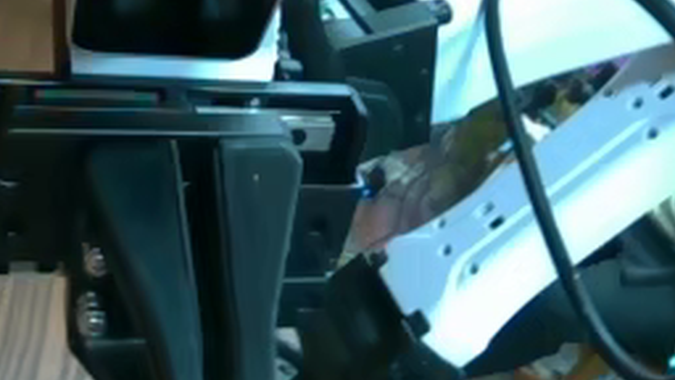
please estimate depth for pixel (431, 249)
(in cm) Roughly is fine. 45
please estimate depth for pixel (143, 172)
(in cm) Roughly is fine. 19
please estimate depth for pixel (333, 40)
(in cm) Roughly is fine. 29
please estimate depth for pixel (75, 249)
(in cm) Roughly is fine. 20
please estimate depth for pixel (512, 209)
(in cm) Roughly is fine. 44
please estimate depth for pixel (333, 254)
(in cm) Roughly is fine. 25
